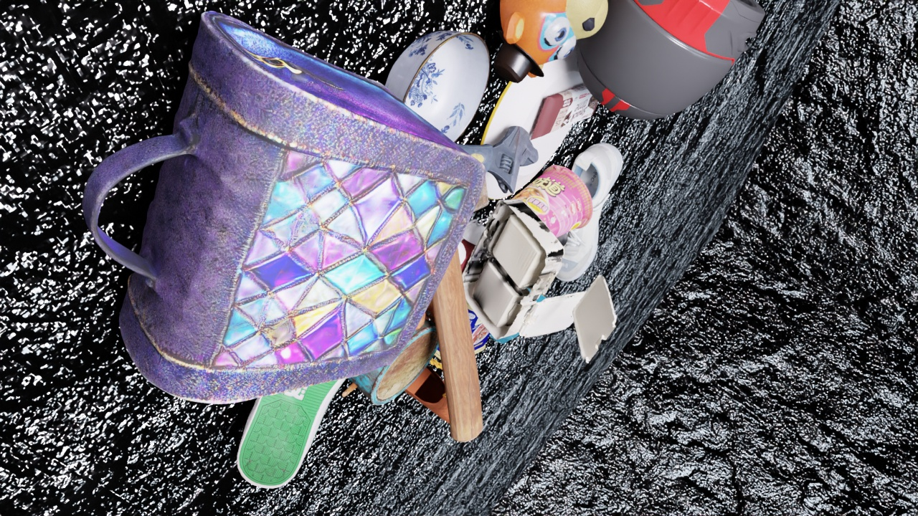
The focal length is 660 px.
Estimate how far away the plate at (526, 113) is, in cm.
80.7
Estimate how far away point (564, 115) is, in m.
0.800
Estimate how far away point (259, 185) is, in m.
0.360
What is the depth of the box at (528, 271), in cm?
73.9
